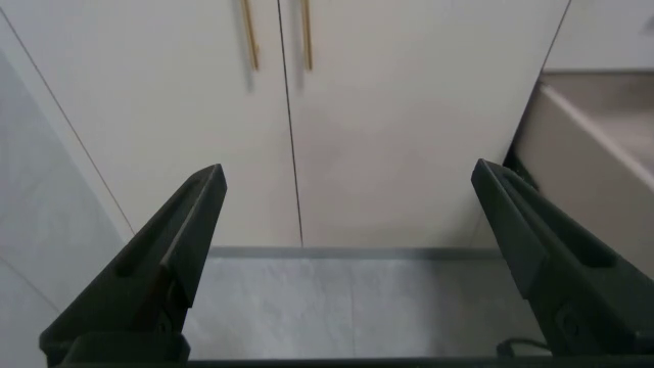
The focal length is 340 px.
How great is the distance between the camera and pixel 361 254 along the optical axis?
92.6 cm

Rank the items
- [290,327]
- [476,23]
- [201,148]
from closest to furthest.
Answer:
[476,23], [201,148], [290,327]

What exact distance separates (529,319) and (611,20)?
652mm

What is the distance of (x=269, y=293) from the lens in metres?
0.858

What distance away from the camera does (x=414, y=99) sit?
1.833ft

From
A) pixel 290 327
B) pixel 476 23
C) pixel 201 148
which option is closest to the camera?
pixel 476 23

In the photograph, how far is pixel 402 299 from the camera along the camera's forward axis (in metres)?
0.844

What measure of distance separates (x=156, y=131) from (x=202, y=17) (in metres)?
0.229

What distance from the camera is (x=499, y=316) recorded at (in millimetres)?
807

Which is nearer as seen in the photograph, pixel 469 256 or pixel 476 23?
pixel 476 23

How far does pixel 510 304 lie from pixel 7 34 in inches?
44.19

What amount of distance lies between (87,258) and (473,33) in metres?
0.821

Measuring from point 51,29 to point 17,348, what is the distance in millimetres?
497

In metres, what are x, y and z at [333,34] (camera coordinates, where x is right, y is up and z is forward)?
(0.011, 0.228, 0.489)

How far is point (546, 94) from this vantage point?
21.30 inches

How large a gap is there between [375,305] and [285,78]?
1.928ft

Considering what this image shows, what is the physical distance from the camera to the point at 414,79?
1.752 feet

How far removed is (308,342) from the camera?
0.759 metres

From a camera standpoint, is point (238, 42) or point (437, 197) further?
point (437, 197)

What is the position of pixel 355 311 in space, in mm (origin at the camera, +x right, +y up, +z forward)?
(72, -304, 821)

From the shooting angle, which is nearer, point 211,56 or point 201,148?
point 211,56

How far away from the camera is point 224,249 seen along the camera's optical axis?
36.25 inches

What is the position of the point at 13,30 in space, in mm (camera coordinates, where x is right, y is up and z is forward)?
(-457, 232, 481)
